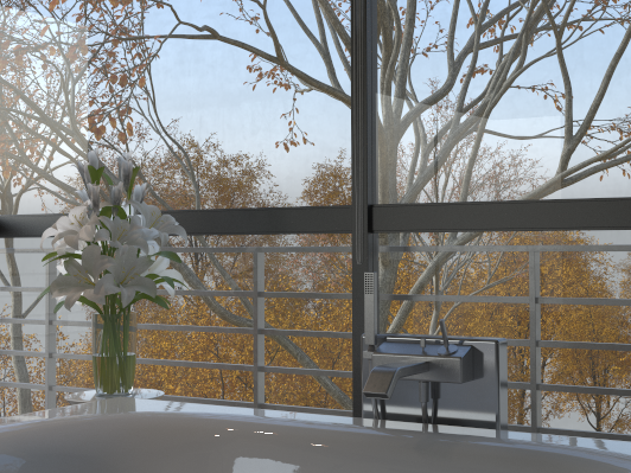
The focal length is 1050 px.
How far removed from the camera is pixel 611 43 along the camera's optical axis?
4.65m

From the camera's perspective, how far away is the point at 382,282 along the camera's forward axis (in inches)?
635

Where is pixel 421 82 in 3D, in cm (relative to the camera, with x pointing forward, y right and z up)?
(520, 53, 77)

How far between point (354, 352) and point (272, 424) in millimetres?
753

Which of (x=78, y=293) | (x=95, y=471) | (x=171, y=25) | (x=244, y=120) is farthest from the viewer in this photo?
(x=171, y=25)

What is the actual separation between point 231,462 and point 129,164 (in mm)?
1081

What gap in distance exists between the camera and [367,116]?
3408 millimetres

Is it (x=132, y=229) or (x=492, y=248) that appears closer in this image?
(x=132, y=229)

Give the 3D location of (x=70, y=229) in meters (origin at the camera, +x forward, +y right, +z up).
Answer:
(3.37, -0.76, 0.02)

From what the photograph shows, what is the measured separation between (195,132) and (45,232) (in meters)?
2.62

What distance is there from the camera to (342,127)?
17.6 feet

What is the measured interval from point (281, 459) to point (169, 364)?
5346mm

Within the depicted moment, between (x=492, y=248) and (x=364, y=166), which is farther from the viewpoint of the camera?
(x=492, y=248)

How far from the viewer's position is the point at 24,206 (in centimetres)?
691

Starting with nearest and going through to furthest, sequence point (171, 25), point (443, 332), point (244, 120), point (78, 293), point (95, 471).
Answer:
point (443, 332) < point (95, 471) < point (78, 293) < point (244, 120) < point (171, 25)

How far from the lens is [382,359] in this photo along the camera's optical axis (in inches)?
106

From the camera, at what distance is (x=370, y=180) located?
135 inches

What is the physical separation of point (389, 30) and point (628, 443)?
14103mm

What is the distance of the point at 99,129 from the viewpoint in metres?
12.8

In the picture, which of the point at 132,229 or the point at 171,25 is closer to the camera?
the point at 132,229

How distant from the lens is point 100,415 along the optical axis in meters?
2.88

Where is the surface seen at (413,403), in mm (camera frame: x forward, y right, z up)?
(2712, 253, -431)

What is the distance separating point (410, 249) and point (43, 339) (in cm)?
232
